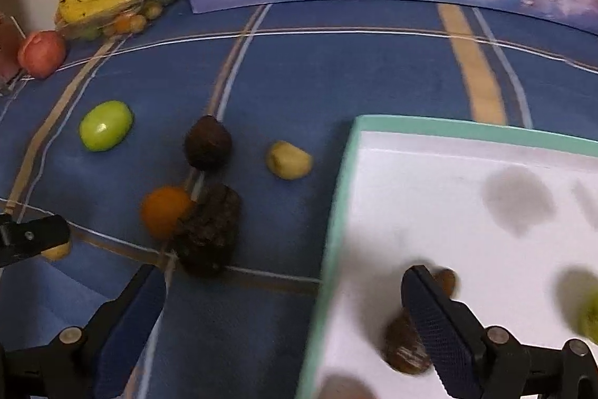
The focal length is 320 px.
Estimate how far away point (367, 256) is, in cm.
17.0
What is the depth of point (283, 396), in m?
0.140
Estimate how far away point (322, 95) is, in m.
0.235
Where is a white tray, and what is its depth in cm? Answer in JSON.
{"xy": [532, 216], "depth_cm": 15.5}
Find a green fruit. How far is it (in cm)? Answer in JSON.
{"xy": [107, 123], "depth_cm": 24.3}
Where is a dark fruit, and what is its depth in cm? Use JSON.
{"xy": [207, 144], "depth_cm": 20.6}
